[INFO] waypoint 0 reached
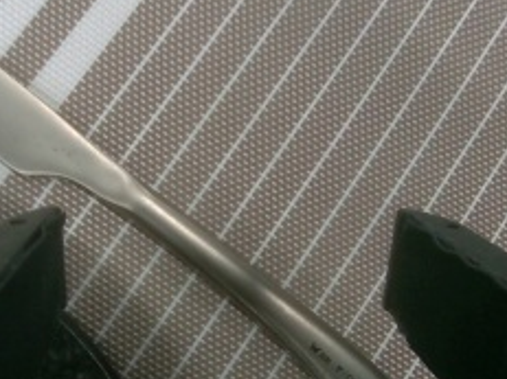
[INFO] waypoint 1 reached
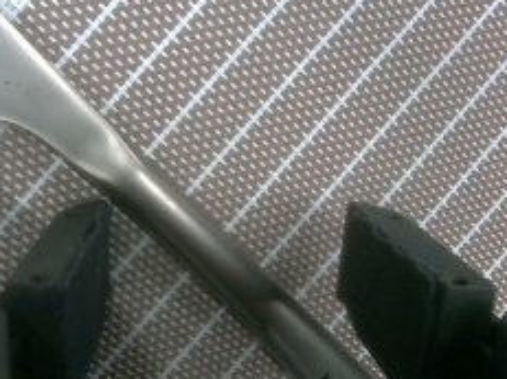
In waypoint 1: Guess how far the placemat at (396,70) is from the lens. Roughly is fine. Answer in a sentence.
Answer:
The distance from the camera to the placemat at (396,70) is 13 centimeters.
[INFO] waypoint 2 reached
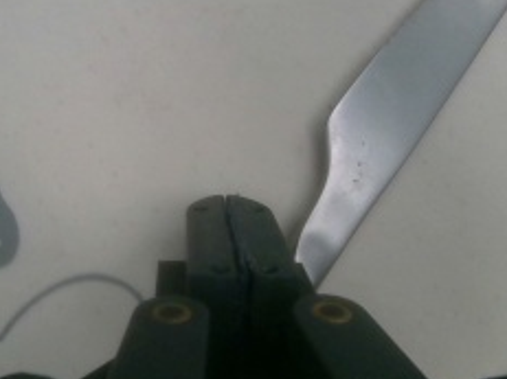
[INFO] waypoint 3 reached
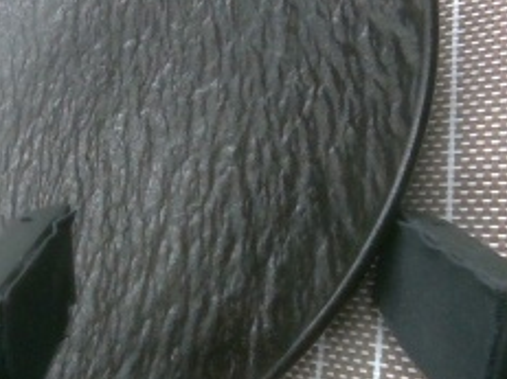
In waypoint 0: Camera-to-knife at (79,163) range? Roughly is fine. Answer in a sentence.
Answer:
The range from the camera to the knife at (79,163) is 14 centimeters.
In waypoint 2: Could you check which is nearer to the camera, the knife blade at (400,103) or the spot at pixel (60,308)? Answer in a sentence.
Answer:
The knife blade at (400,103) and the spot at pixel (60,308) differ in depth, and the closer of them is the spot at pixel (60,308).
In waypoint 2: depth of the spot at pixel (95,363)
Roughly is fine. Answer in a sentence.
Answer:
Seen from the camera, the spot at pixel (95,363) lies at a depth of 10 centimeters.
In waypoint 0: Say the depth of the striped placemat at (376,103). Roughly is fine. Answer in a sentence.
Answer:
Seen from the camera, the striped placemat at (376,103) lies at a depth of 17 centimeters.
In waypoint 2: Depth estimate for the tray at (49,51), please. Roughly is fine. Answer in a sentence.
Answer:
The picture puts the tray at (49,51) at a depth of 11 centimeters.
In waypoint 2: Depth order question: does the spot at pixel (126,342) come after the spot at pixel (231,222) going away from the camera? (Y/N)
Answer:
N.
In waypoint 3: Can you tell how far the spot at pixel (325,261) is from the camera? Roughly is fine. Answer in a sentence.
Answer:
Looking through the camera, the spot at pixel (325,261) is about 10 centimeters away.
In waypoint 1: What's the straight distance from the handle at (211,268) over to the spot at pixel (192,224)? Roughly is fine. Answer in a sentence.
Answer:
The Euclidean distance from the handle at (211,268) to the spot at pixel (192,224) measures 1 centimeter.
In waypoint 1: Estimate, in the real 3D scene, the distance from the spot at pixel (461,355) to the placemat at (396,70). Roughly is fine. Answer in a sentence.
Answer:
The straight-line distance between the spot at pixel (461,355) and the placemat at (396,70) is 7 centimeters.
